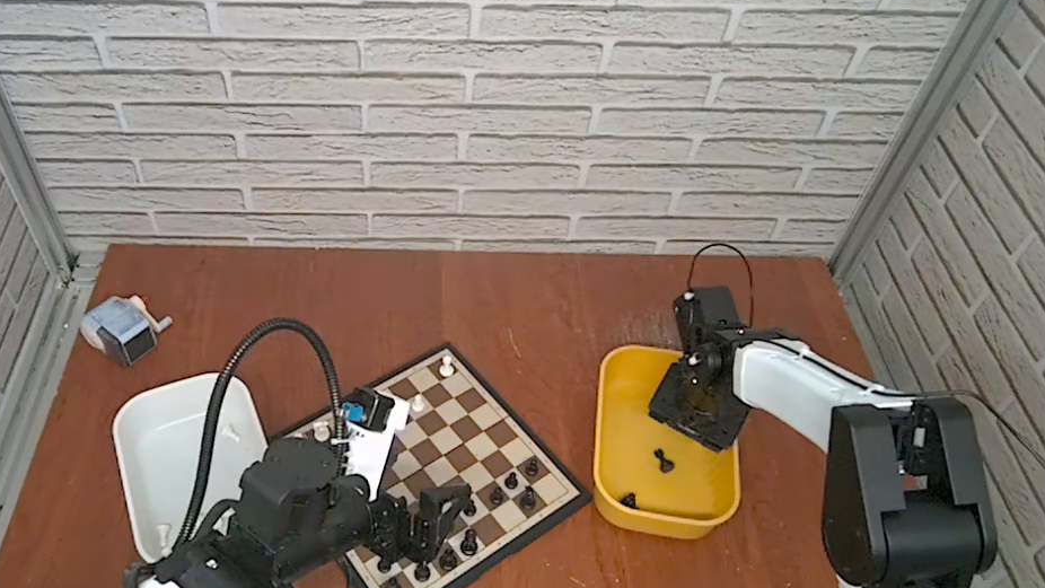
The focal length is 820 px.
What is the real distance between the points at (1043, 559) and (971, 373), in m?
0.231
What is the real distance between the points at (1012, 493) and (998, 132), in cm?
42.2
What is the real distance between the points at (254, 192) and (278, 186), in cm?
3.9
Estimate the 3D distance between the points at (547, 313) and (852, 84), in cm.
49.5
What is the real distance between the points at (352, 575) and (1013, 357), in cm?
79.0
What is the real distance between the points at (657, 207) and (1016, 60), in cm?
45.0
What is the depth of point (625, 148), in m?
1.142
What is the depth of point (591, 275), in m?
1.253
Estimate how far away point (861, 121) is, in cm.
110.7
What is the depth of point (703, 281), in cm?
125.4
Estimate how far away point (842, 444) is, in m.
0.583
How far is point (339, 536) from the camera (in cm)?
68.6
